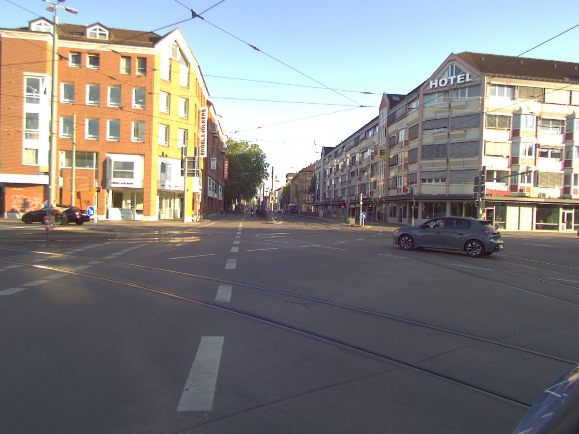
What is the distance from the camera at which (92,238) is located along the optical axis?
14.6 metres

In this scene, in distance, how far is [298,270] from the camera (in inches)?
334

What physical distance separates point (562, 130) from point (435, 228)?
128 ft

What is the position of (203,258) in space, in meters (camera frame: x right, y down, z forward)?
(-2.41, 1.11, 9.89)

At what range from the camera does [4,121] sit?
3183cm

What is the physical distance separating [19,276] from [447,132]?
144ft

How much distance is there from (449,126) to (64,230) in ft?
133

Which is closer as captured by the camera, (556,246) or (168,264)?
(168,264)

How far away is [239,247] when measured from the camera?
1266 cm

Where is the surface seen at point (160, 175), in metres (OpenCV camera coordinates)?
(-13.32, -4.05, 36.13)

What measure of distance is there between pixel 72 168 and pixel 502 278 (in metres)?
35.3

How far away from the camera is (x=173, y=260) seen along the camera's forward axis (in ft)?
30.6

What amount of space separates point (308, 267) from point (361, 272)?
130 centimetres

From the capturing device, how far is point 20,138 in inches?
1265

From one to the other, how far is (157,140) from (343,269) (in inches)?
1259

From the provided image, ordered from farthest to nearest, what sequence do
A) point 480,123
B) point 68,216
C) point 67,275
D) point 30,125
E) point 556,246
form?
1. point 480,123
2. point 30,125
3. point 68,216
4. point 556,246
5. point 67,275

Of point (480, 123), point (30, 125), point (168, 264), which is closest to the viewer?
point (168, 264)

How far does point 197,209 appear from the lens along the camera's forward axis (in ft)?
139

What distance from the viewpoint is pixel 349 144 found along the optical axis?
77.0 metres

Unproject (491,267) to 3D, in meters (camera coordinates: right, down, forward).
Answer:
(5.81, 1.39, 10.72)

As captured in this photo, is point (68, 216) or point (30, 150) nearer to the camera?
point (68, 216)

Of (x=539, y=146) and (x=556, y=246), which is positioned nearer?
(x=556, y=246)

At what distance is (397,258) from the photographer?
1175 cm
